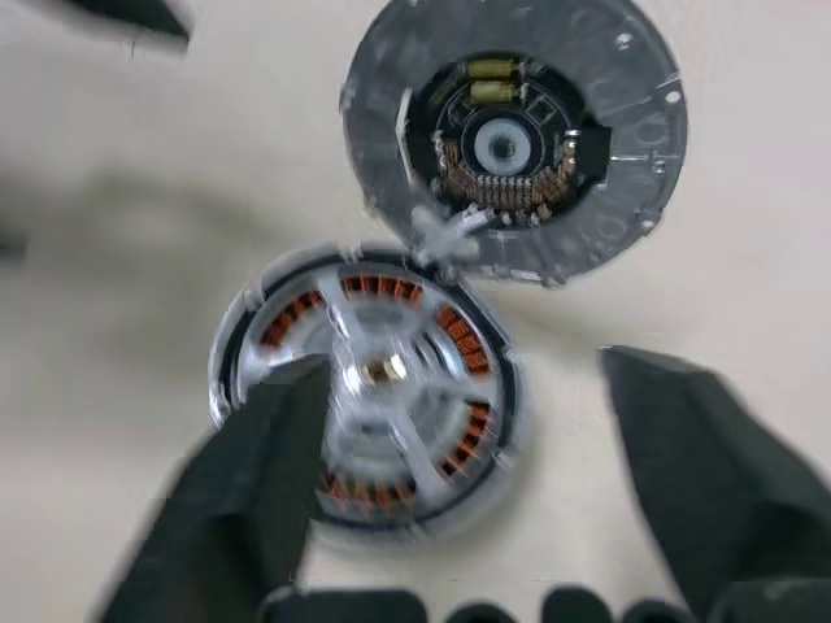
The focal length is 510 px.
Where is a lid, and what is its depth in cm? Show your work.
Location: (517, 130)
Opposite edges: (347, 143), (684, 143)
Apparent size = 684 - 347 = 337 px
True size ≈ 9.0 cm
Depth = focal length × true size / apparent size = 510 × 9.0 / 337 = 13.6 cm
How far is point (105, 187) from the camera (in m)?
0.190
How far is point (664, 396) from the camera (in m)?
0.082
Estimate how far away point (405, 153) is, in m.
0.149
